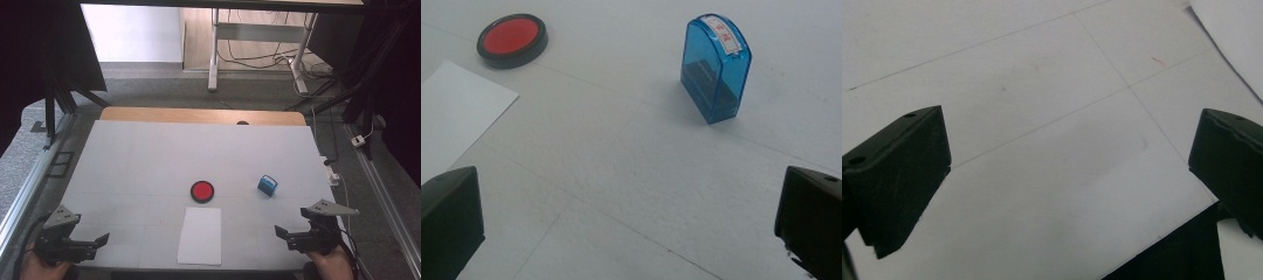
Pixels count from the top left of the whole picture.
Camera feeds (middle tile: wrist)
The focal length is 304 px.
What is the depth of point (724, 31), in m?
0.18
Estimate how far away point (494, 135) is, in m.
0.24
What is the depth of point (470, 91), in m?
0.27
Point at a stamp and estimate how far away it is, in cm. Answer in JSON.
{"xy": [716, 69], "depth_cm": 17.9}
